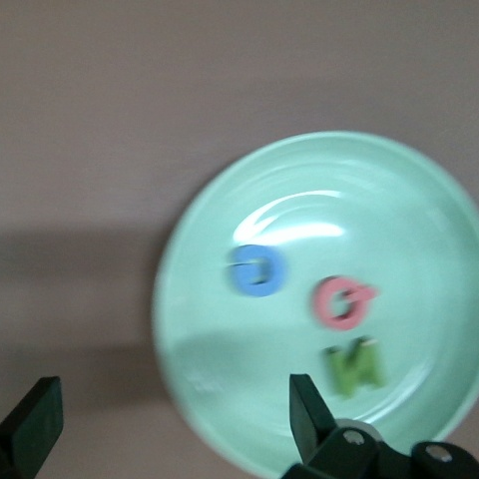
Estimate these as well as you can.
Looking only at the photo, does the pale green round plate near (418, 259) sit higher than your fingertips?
yes

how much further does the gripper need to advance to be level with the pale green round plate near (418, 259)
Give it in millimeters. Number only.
72

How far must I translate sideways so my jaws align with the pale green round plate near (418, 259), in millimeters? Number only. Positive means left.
-143

